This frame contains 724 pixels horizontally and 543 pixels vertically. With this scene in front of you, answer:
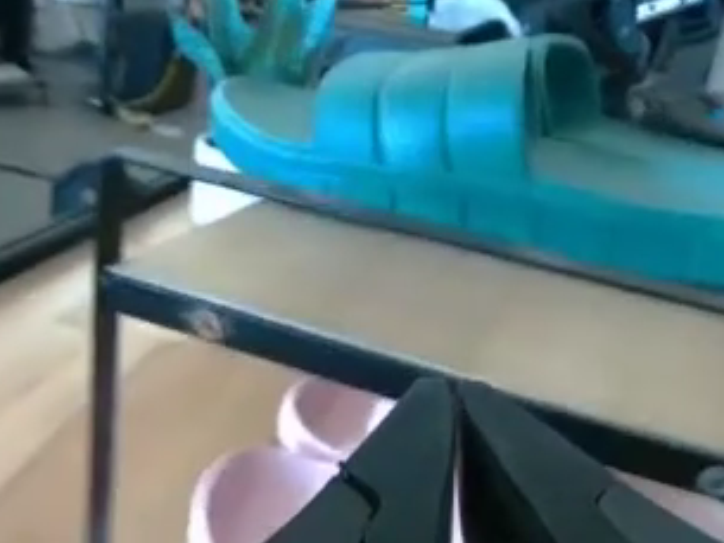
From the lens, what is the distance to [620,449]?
150 millimetres

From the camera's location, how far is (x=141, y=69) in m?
3.467

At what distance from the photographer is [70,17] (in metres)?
3.713

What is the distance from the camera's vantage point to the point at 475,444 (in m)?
0.087

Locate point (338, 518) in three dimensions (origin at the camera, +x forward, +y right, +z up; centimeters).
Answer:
(6.5, -0.2, -2.1)

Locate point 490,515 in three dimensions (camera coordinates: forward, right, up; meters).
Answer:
(0.082, 0.014, -0.026)

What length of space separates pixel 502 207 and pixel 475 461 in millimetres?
185

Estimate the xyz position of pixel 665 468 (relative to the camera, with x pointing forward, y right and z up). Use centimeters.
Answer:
(14.7, 5.9, -3.8)

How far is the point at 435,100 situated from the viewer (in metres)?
0.264

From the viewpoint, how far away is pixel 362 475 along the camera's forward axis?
0.074 metres

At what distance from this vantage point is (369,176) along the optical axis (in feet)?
0.864

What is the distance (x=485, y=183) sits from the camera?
0.263 meters

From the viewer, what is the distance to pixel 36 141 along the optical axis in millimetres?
3307
